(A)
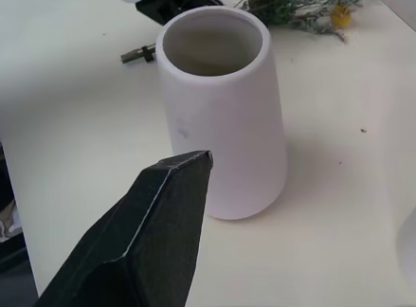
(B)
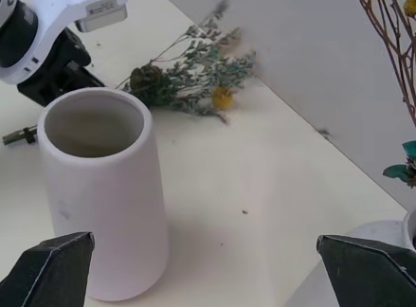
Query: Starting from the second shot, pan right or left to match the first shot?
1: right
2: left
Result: 2
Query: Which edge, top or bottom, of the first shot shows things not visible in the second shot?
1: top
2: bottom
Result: 2
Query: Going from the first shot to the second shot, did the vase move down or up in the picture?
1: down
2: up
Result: 1
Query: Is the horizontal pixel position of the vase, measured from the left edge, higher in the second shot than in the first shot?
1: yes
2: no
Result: 2
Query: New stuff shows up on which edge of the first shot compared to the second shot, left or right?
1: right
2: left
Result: 2
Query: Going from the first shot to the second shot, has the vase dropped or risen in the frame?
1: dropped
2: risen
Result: 1
